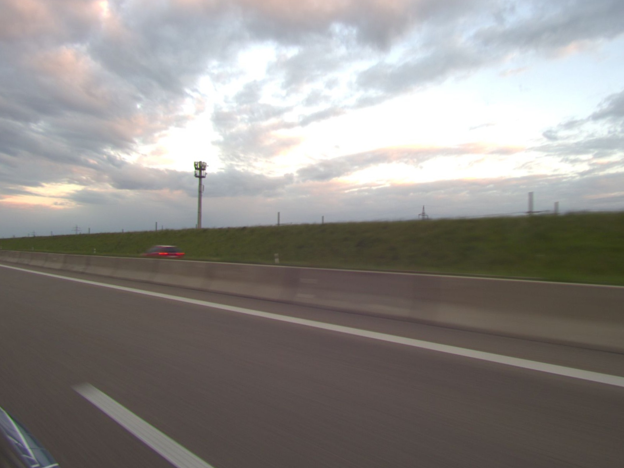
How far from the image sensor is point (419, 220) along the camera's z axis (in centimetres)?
3621

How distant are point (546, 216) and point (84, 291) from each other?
29.2 m

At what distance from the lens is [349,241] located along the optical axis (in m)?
38.2

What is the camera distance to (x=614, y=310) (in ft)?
16.1

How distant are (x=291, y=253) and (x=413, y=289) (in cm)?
3406

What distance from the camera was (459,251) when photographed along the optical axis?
29178 mm

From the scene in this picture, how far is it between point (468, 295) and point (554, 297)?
123 centimetres

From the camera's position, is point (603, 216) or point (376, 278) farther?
point (603, 216)

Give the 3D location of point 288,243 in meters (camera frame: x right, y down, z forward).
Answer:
(-2.49, 1.00, 43.82)

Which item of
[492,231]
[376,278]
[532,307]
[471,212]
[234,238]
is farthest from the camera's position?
[234,238]

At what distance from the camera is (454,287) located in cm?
649

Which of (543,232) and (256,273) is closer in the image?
(256,273)

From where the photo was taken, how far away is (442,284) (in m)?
6.61

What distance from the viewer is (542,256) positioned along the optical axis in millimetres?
24737

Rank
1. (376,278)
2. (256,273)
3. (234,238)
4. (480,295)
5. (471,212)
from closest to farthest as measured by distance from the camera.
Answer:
(480,295), (376,278), (256,273), (471,212), (234,238)

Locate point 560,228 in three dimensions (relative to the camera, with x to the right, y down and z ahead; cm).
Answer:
(1727, -41, 2665)

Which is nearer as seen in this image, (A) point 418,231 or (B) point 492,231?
(B) point 492,231

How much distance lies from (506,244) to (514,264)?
227 centimetres

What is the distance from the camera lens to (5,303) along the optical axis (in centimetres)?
997

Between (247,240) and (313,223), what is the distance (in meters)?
9.18

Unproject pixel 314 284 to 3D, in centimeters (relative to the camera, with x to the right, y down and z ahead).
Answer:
(5, 107, 869)

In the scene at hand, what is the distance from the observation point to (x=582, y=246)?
78.8 feet

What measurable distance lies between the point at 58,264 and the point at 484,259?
26.3 m
